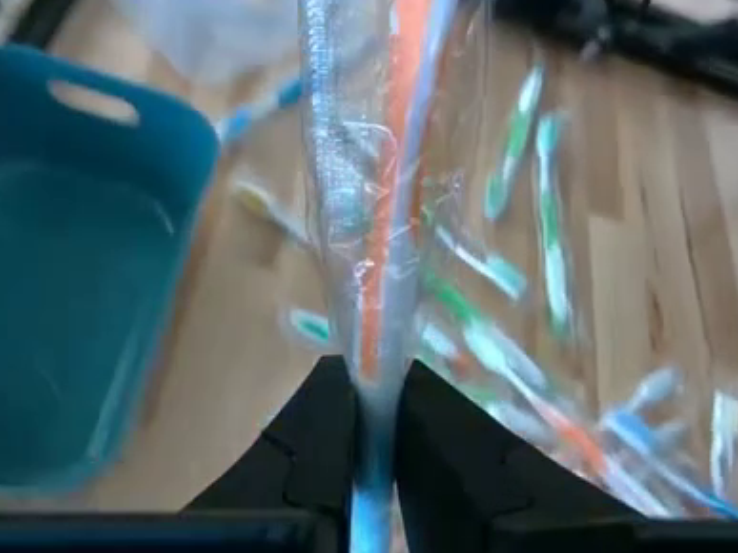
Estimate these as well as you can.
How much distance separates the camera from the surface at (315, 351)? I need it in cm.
35.7 cm

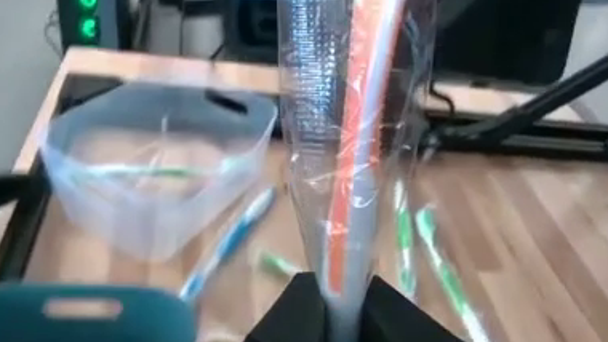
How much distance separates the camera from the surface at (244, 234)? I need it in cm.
48.3 cm

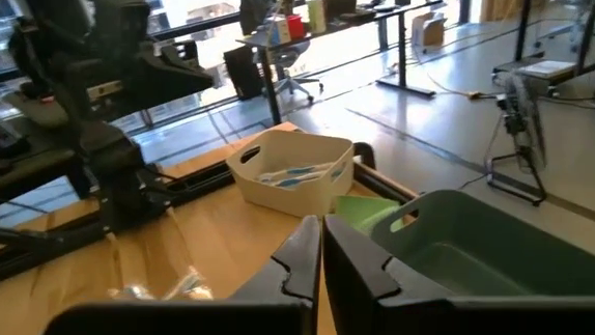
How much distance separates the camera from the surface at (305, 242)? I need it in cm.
8.2 cm

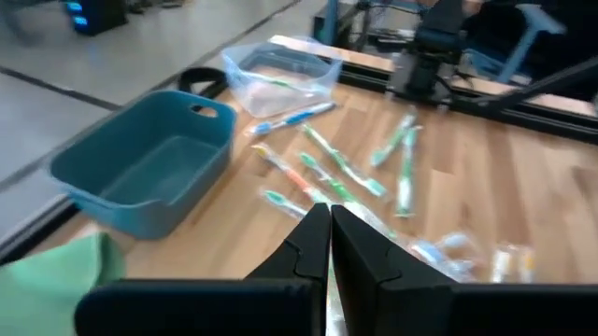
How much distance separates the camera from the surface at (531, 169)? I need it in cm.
48.8 cm

